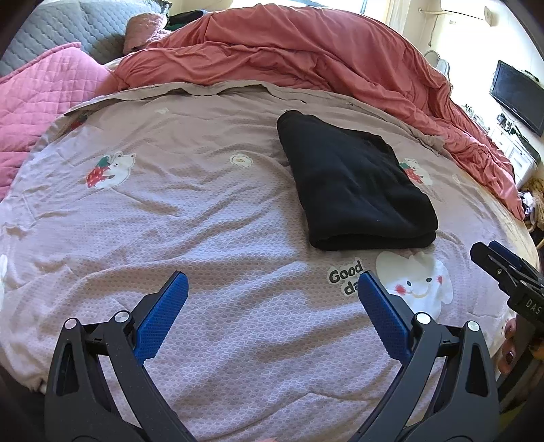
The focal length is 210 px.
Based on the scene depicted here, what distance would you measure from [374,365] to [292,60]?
708mm

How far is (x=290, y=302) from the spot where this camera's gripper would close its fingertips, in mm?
52

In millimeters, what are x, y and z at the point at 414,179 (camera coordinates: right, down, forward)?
(295, -79, 354)

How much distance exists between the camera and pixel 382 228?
0.658ft

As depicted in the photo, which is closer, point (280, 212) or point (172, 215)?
point (172, 215)

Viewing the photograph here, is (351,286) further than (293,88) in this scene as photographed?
No

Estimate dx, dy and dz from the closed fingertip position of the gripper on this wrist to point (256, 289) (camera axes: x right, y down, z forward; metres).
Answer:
(-0.012, 0.025, 0.036)

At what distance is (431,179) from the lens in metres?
0.37

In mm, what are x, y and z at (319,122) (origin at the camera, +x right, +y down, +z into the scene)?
(77, -152, 308)

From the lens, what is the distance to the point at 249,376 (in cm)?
11.8

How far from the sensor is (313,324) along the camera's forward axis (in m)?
0.15

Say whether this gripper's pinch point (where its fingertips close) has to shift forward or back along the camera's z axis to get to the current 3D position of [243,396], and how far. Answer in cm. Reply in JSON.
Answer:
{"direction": "back", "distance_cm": 2.4}

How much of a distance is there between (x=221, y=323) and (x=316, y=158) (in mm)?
199

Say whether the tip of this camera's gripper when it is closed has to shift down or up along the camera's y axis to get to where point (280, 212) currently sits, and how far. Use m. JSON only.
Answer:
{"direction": "up", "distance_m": 0.040}

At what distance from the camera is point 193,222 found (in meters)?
0.21

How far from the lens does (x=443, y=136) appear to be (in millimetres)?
523

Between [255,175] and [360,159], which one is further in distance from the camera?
[255,175]

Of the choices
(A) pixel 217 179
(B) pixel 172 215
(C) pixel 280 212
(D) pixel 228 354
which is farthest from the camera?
(A) pixel 217 179

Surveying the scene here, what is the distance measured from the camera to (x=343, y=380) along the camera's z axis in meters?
0.12

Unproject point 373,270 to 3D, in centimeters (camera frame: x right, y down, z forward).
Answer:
(11.0, 5.7, 20.3)

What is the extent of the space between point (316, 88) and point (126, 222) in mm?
661

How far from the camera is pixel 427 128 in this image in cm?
52.5

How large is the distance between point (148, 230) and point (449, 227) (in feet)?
1.47

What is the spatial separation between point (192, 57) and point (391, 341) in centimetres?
70.4

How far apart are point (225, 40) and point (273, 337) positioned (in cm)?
72.4

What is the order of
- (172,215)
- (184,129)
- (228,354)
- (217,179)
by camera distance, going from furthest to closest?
(184,129), (217,179), (172,215), (228,354)

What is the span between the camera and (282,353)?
13.4cm
